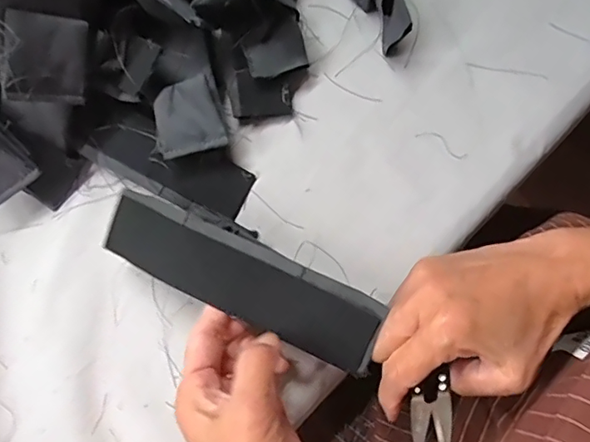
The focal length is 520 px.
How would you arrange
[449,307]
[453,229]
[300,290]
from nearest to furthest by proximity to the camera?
[449,307]
[300,290]
[453,229]

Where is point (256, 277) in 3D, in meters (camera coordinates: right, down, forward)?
(-0.023, 0.034, 0.310)

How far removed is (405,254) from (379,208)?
38mm

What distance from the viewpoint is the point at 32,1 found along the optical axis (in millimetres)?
318

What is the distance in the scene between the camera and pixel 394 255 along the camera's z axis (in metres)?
0.360

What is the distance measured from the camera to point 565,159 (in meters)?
0.635

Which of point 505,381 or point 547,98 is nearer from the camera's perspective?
point 505,381

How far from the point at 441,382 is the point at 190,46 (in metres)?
0.280

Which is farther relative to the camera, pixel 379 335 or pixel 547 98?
pixel 547 98

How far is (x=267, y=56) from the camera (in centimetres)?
37.5

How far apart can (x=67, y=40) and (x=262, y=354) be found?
227 millimetres

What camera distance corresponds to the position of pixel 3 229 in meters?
0.385

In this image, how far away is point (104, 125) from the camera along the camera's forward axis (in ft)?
1.225

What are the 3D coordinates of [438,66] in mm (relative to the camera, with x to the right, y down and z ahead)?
(109, -117, 384)

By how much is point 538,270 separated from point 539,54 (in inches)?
7.32

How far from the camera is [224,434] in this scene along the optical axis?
0.823 feet

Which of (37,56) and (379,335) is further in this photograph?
(37,56)

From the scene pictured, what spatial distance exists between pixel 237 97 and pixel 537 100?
22.1 cm

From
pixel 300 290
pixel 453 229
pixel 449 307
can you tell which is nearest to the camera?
pixel 449 307

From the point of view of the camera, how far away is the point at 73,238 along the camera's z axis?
0.377 metres

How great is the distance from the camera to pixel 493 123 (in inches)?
14.67

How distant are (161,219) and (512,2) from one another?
30.2 centimetres

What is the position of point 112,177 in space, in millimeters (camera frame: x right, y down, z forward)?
(-131, -31, 381)
